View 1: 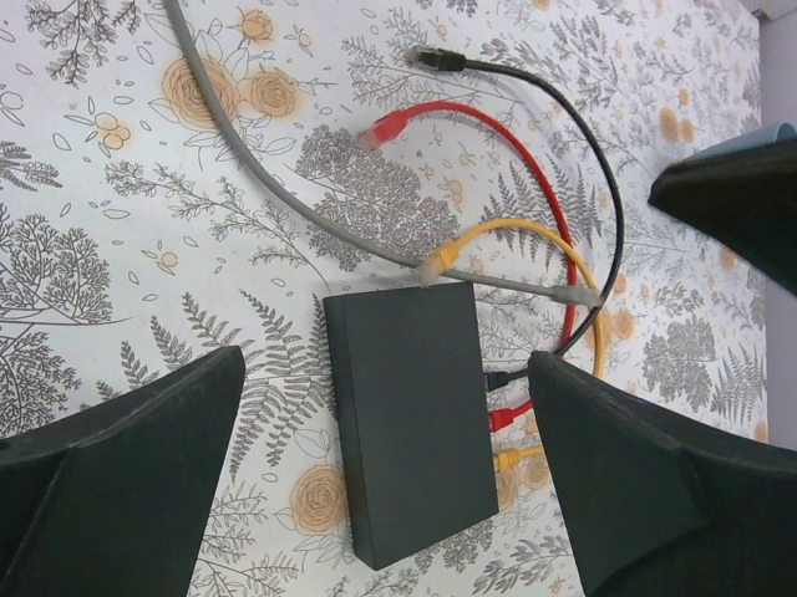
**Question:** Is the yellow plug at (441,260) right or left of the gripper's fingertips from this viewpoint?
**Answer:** Right

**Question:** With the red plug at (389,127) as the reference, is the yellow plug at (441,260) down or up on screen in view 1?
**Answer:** Down

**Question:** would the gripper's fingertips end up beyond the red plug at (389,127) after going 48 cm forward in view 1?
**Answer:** Yes

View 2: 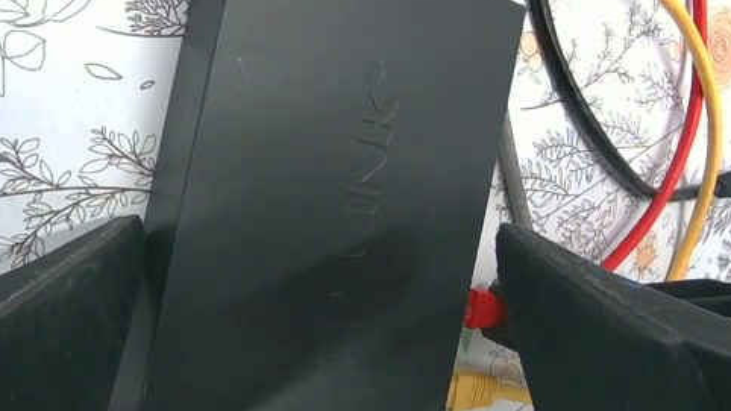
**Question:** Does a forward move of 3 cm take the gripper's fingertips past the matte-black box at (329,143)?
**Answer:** Yes

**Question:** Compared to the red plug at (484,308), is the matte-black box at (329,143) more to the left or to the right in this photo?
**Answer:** Left

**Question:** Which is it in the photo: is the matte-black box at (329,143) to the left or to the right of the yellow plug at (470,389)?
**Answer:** Left

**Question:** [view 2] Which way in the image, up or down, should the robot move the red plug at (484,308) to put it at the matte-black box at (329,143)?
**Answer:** Up

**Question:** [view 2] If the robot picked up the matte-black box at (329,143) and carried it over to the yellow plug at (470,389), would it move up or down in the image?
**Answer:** Down

